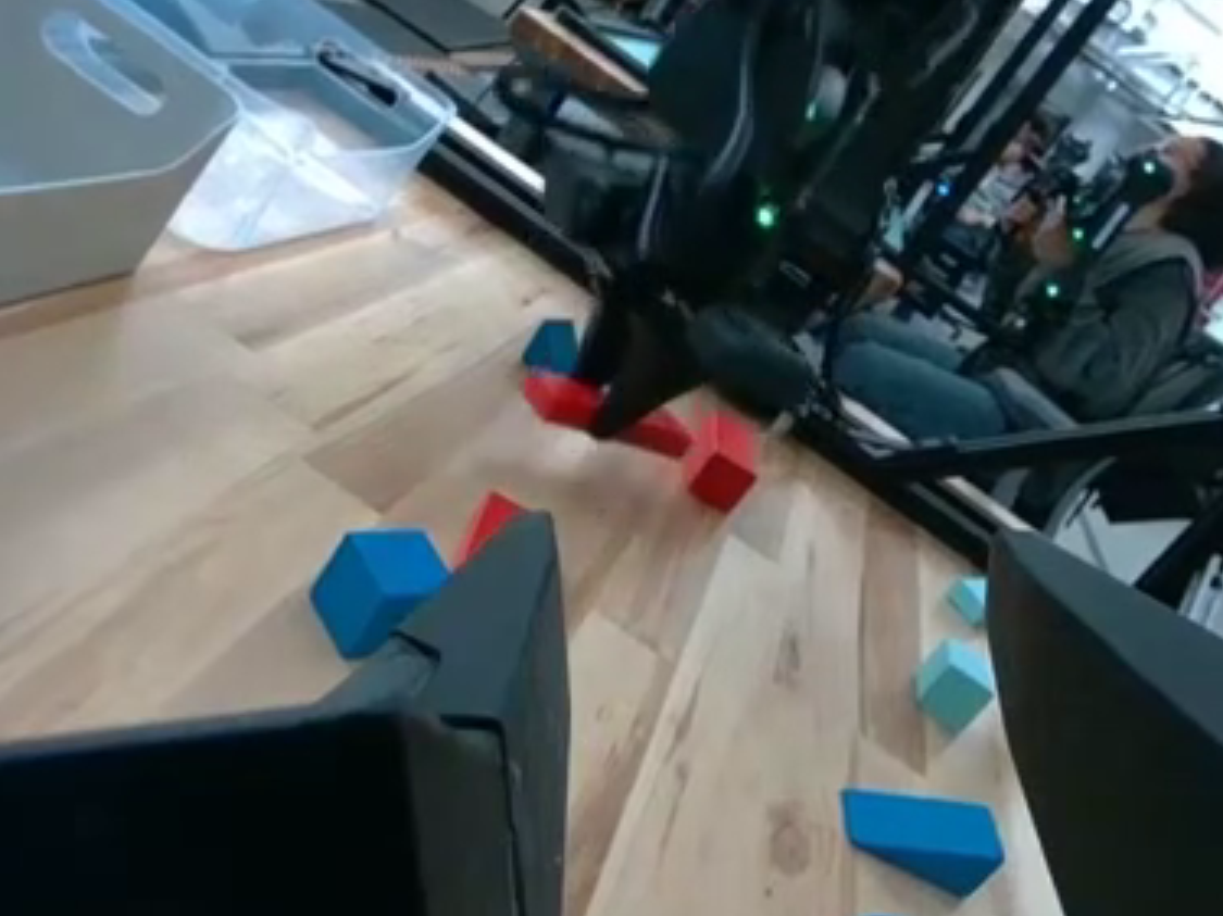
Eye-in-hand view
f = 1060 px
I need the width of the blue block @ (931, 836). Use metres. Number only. 0.034
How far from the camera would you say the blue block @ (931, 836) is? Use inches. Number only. 16.9
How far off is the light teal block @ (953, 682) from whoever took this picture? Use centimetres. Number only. 54.6
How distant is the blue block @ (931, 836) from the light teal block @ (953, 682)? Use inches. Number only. 4.9
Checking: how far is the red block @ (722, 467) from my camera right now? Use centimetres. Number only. 59.3
